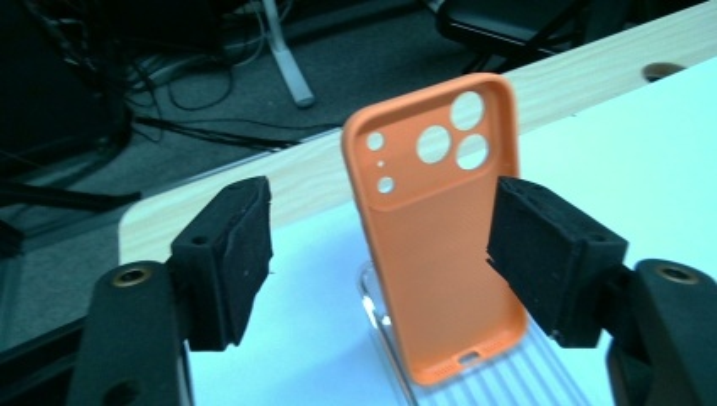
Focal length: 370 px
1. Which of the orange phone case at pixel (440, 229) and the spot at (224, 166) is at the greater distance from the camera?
Checking the orange phone case at pixel (440, 229) against the spot at (224, 166), the farther from the camera turns out to be the spot at (224, 166).
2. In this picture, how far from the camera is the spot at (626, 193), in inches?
Measured from the camera, the spot at (626, 193) is 10.7 in away.
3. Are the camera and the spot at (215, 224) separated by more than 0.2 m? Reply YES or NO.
NO
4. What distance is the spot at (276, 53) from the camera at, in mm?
Along the camera's viewing axis, the spot at (276, 53) is 1470 mm out.
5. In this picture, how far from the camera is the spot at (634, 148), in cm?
The camera is separated from the spot at (634, 148) by 29.6 cm.
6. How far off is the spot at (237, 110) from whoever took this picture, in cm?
The depth of the spot at (237, 110) is 133.6 cm.
